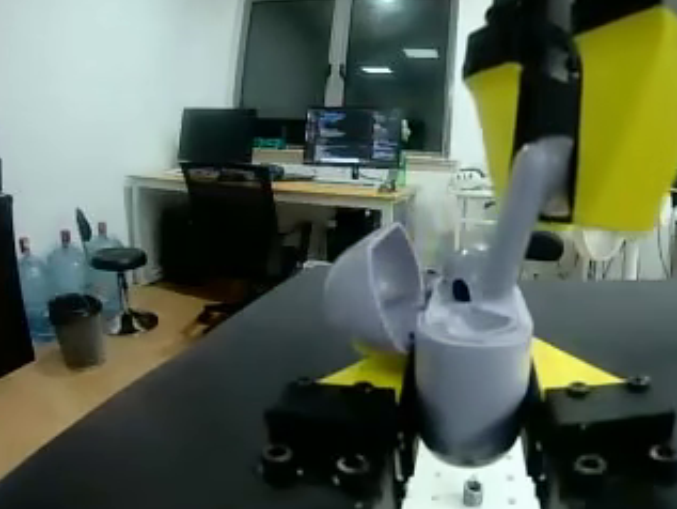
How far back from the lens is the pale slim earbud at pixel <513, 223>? 3.0 in
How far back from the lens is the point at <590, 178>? 2.5 in
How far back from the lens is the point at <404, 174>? 105.1 in
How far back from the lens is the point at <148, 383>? 13.2 in
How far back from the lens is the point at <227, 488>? 9.0 in
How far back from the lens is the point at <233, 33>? 120.9 in
